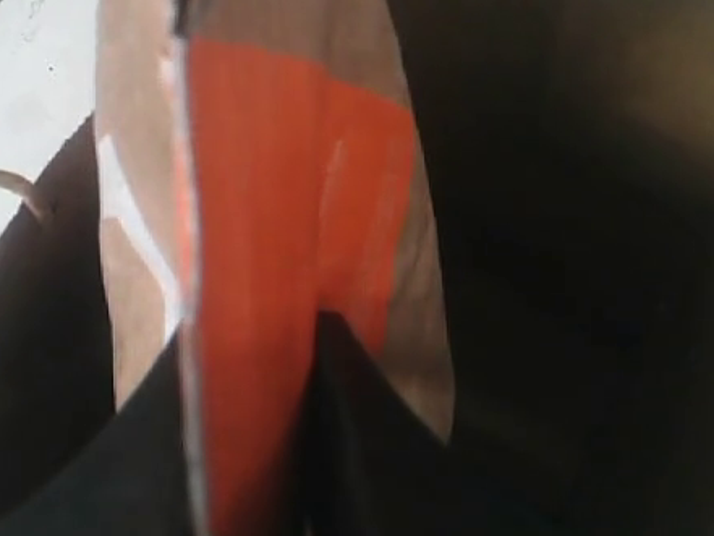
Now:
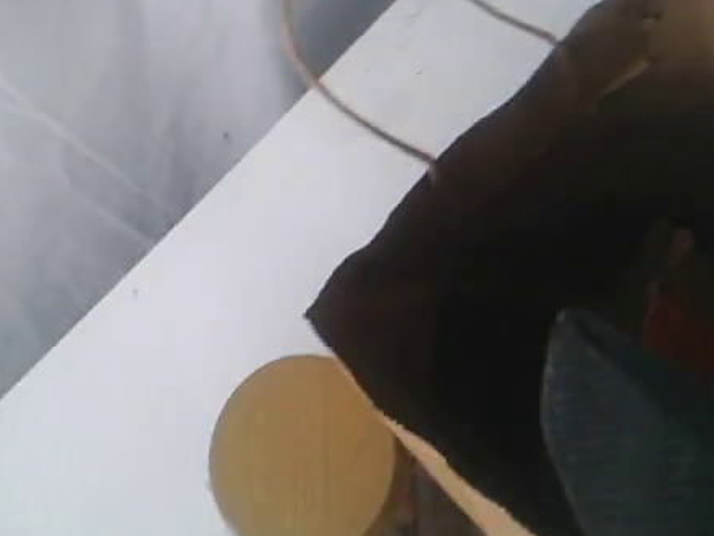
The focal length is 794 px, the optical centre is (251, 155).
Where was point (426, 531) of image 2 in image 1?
out of view
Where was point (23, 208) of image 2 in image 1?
out of view
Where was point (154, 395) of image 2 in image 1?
out of view
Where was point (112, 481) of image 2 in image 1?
out of view
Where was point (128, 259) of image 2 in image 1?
out of view
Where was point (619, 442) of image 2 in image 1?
on the gripper
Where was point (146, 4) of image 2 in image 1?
out of view
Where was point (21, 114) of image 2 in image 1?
out of view
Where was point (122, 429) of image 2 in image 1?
out of view
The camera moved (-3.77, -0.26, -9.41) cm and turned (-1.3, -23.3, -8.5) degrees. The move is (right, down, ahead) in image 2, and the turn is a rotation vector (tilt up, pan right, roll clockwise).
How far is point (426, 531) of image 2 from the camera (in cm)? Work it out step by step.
Same point in image 1: out of view, so can't triangulate
Depth by eye ≈ 41.4 cm
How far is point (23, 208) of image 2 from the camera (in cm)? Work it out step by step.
Same point in image 1: out of view, so can't triangulate
Depth by eye ≈ 68.5 cm
